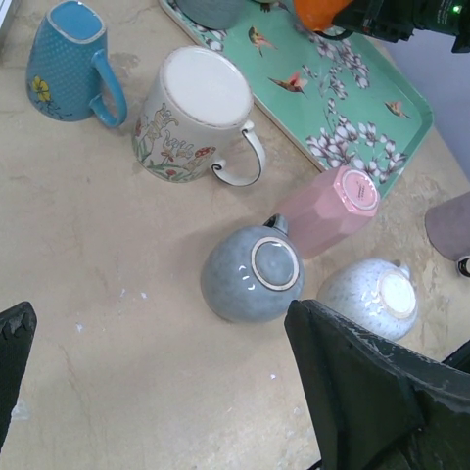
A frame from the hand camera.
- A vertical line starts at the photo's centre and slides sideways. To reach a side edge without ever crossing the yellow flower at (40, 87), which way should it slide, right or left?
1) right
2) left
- 1) right
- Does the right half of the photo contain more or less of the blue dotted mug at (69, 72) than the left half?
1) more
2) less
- 2) less
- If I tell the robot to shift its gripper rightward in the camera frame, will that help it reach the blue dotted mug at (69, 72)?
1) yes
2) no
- 2) no
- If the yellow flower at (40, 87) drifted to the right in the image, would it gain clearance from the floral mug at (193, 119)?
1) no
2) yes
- 1) no
